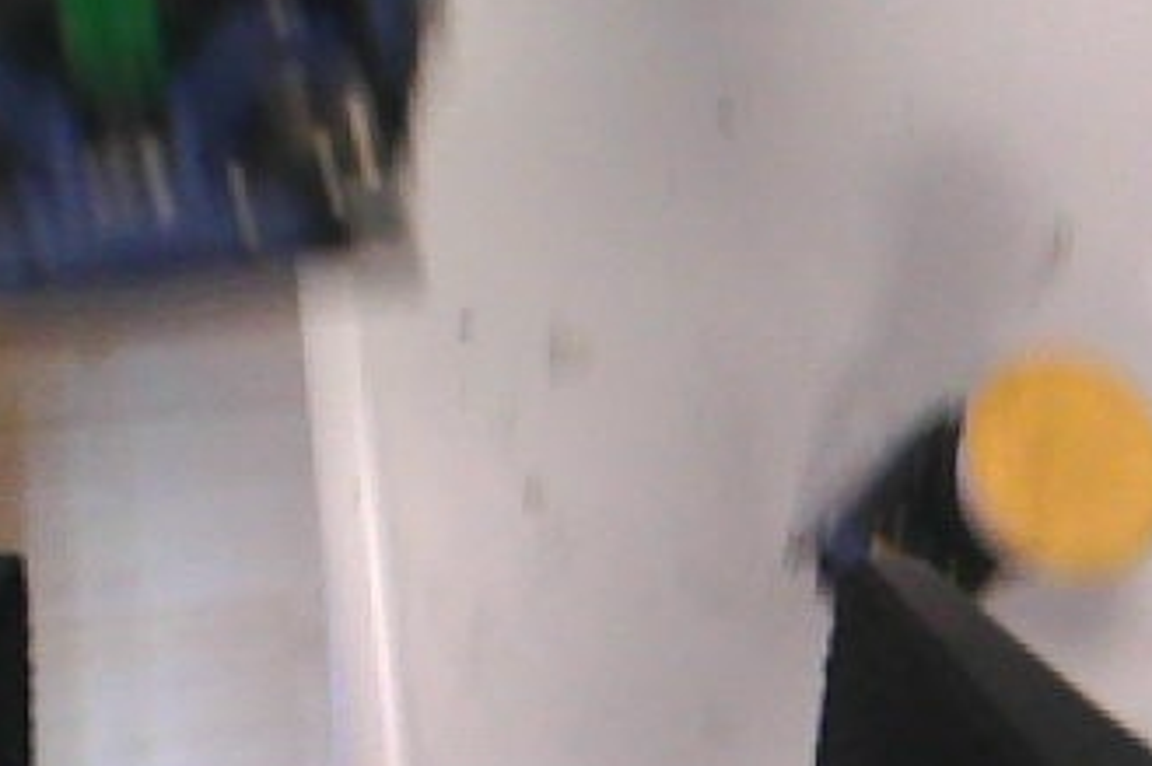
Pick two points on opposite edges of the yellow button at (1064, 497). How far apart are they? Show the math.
Actual size ≈ 4.2 cm
Endpoints: (1064, 355), (1064, 575)
Size in pixels = 575 − 355 = 220 px
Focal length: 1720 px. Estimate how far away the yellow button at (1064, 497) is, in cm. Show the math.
Depth = focal length × actual size / size in pixels = 1720 × 4.2 / 220 = 32.8 cm
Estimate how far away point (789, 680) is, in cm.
35.9
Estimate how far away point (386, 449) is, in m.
0.353
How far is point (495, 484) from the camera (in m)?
0.357
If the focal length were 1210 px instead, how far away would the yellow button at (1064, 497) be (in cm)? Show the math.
Depth = focal length × actual size / size in pixels = 1210 × 4.2 / 220 = 23.1 cm
